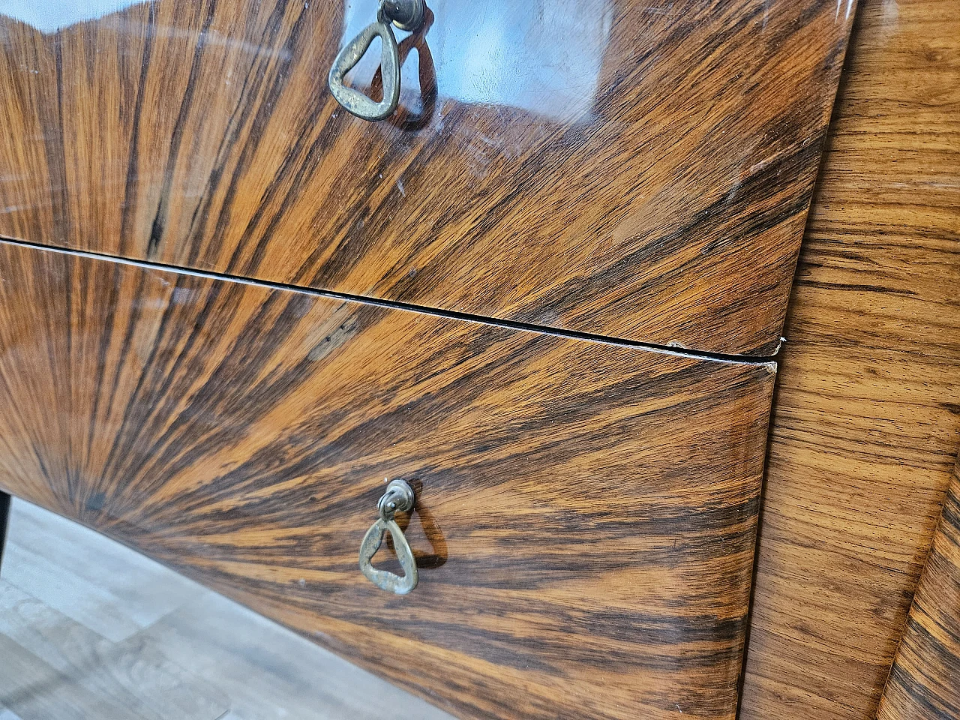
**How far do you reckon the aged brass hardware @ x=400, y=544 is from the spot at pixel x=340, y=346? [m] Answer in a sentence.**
The vector from the aged brass hardware @ x=400, y=544 to the spot at pixel x=340, y=346 has a length of 0.097 m.

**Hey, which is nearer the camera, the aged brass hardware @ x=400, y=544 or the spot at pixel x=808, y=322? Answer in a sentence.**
In this photo, of the aged brass hardware @ x=400, y=544 and the spot at pixel x=808, y=322, the one closer to the camera is the spot at pixel x=808, y=322.

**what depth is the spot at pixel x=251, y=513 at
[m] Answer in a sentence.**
The distance from the camera to the spot at pixel x=251, y=513 is 0.454 m.

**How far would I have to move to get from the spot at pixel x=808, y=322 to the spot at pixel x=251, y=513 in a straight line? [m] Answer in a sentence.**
The estimated distance from the spot at pixel x=251, y=513 to the spot at pixel x=808, y=322 is 0.305 m.

